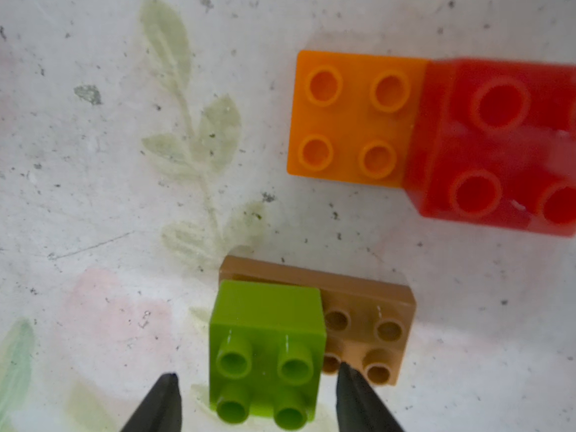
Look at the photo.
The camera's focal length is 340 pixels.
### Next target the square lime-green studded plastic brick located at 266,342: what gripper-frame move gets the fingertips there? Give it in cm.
0.2cm right, 1.6cm up and 0.2cm forward.

